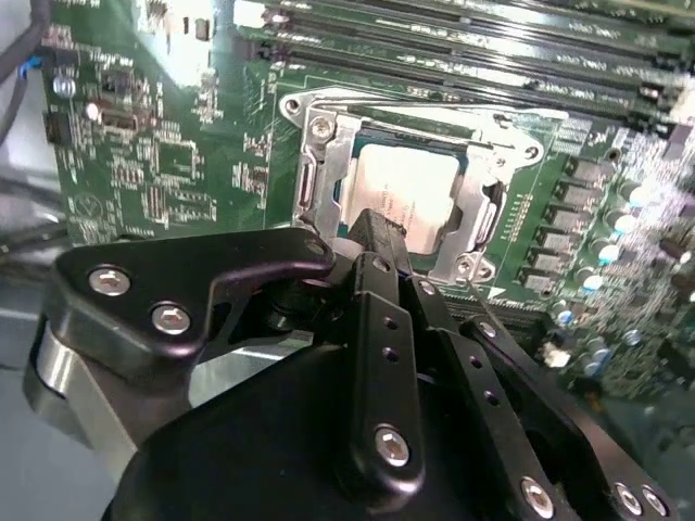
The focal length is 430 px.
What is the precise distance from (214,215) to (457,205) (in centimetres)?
10.4

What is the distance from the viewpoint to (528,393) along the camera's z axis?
10.5 cm

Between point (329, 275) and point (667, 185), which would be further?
point (667, 185)

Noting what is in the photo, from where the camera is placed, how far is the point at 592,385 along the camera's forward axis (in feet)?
0.746

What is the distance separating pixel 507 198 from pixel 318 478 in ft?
0.487

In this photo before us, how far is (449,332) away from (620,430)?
16.8cm

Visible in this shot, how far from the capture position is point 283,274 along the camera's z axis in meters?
0.106

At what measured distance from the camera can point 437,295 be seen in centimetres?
13.3

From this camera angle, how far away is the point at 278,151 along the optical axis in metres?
0.174

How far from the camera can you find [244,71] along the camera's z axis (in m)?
0.160

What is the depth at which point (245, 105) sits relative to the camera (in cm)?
16.6

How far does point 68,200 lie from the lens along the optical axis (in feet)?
0.623

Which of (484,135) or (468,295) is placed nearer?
(484,135)

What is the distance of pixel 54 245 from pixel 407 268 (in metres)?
0.181

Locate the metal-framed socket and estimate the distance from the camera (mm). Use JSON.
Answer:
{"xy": [317, 163], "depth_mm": 171}

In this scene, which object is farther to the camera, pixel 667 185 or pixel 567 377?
pixel 567 377

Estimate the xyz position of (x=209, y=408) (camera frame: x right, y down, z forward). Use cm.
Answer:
(-2.1, 2.3, 6.6)

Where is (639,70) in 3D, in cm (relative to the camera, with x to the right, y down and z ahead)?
(10.4, -6.6, 15.0)
